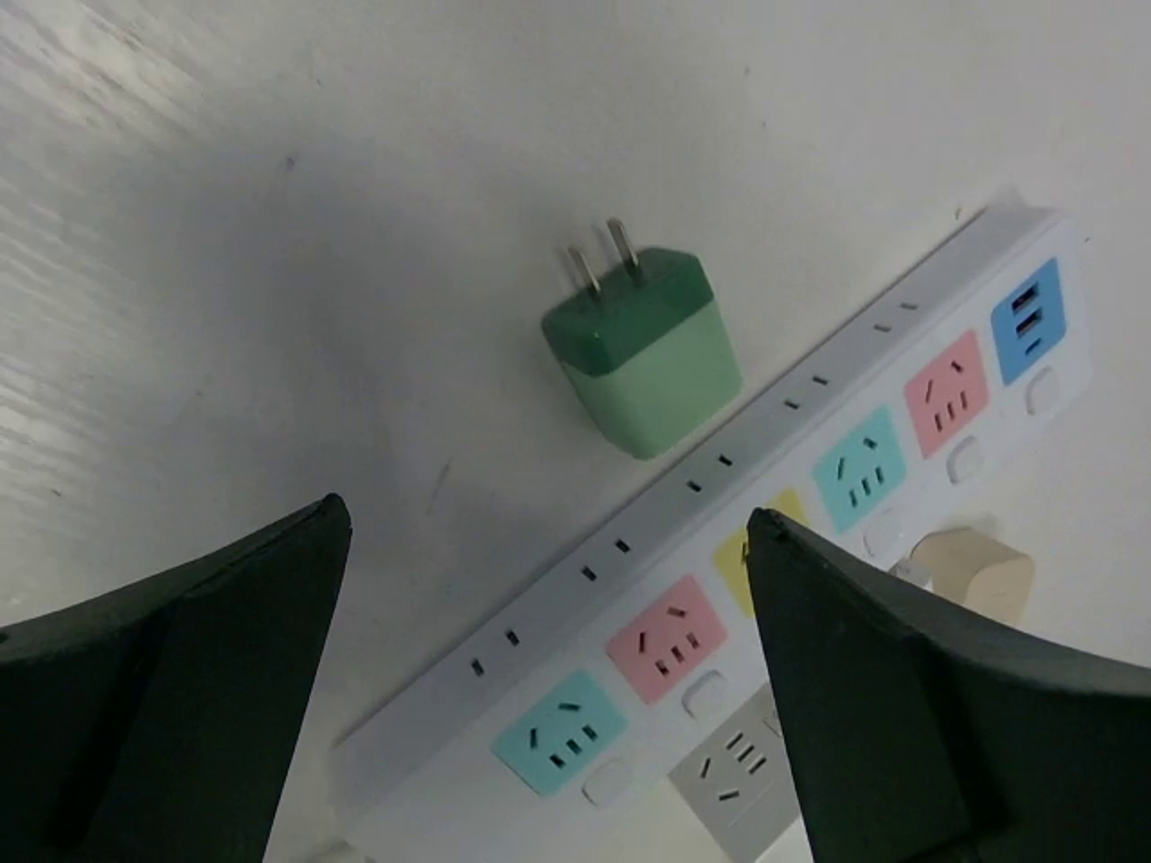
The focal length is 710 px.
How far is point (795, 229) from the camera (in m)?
0.224
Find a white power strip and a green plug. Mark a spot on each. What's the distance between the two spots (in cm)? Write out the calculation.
White power strip: pixel (506, 759), depth ≈ 19.9 cm
Green plug: pixel (641, 346), depth ≈ 18.0 cm
Difference in the image plane ≈ 12.0 cm
Depth difference = 19.9 − 18.0 = 1.9 cm
Total distance = √(difference in the image plane² + depth difference²) = √(12.0² + 1.9²) = 12.1 cm
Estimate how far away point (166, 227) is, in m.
0.151
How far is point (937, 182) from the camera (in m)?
0.244
